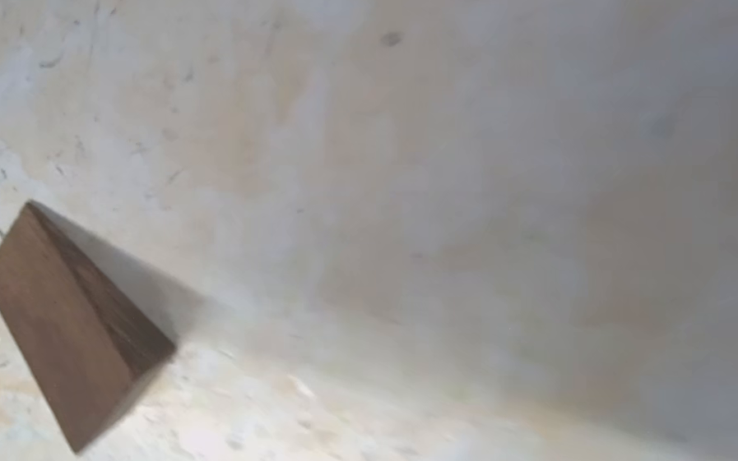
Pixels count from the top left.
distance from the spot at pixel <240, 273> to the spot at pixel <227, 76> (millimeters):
45
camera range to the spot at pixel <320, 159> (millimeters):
138
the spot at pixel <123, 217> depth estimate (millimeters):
142
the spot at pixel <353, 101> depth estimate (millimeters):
137
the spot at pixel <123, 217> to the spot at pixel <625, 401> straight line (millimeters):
132
